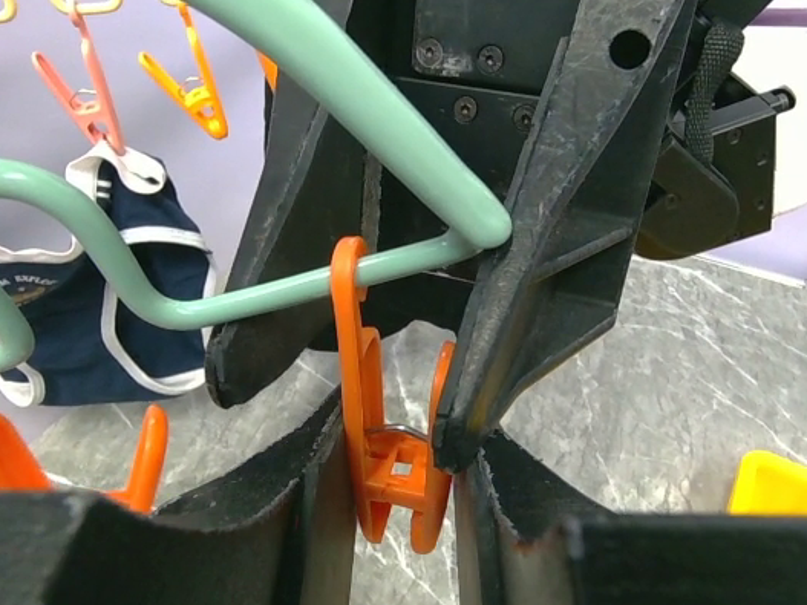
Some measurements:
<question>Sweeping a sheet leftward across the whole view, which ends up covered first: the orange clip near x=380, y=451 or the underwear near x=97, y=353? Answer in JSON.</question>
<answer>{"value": "the orange clip"}</answer>
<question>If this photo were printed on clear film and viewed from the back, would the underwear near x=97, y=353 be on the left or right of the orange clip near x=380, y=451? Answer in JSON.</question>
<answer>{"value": "right"}</answer>
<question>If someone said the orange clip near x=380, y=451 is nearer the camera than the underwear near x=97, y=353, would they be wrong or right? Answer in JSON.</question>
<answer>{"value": "right"}</answer>
